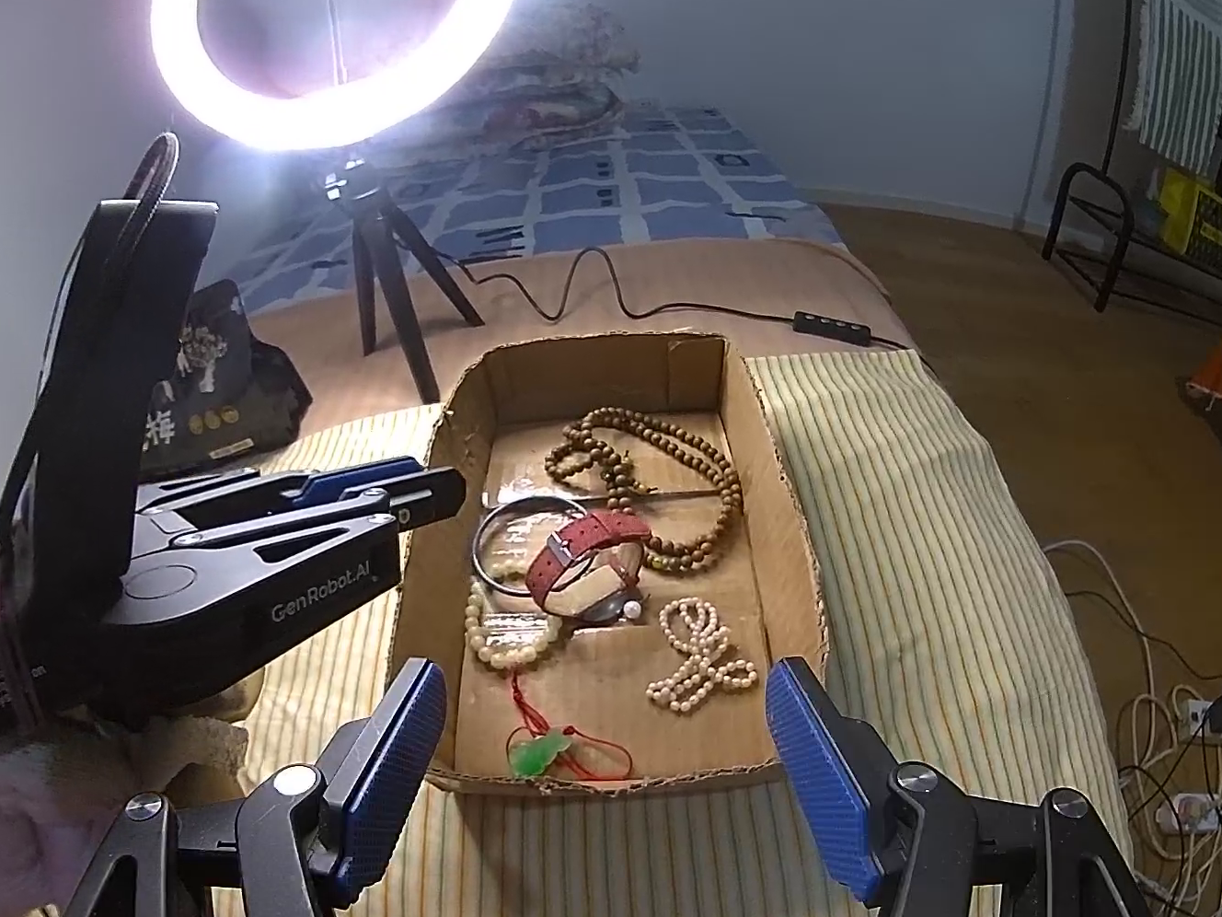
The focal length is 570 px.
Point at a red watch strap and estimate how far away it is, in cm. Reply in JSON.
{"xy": [599, 530], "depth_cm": 25.6}
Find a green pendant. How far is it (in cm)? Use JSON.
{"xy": [533, 759], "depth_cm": 23.8}
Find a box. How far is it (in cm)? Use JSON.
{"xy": [513, 401], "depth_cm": 37.7}
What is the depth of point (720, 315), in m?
0.475
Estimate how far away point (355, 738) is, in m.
0.086
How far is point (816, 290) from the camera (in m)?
0.499
